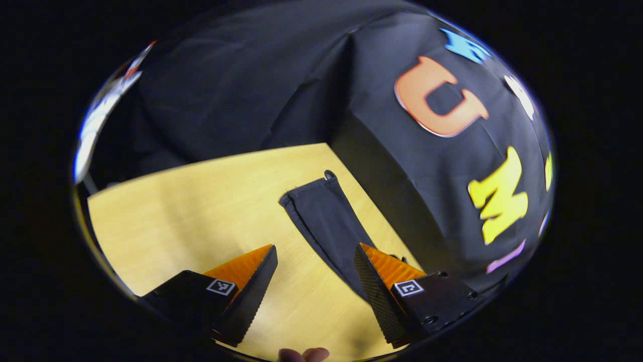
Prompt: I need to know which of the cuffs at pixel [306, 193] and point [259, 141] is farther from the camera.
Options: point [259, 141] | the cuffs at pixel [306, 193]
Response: point [259, 141]

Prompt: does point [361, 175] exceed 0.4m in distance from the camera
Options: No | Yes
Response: Yes

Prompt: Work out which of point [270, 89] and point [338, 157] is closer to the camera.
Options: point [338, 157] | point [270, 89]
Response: point [270, 89]

